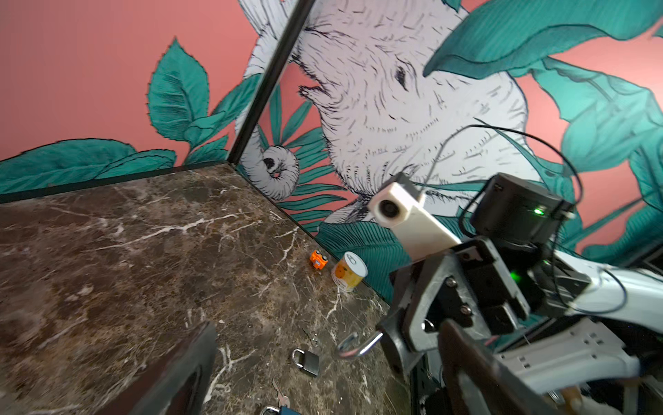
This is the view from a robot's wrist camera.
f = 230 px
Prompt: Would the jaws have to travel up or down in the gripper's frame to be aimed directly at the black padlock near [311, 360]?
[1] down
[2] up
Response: 1

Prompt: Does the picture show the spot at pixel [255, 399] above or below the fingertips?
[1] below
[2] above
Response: 1

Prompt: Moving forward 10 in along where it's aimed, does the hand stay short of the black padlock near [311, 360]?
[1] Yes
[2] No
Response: 2

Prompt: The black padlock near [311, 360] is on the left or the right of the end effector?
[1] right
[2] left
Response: 2

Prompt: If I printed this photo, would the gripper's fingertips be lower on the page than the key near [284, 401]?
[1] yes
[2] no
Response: 2

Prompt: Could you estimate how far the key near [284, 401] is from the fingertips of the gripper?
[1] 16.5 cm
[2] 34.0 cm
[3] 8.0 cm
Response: 2

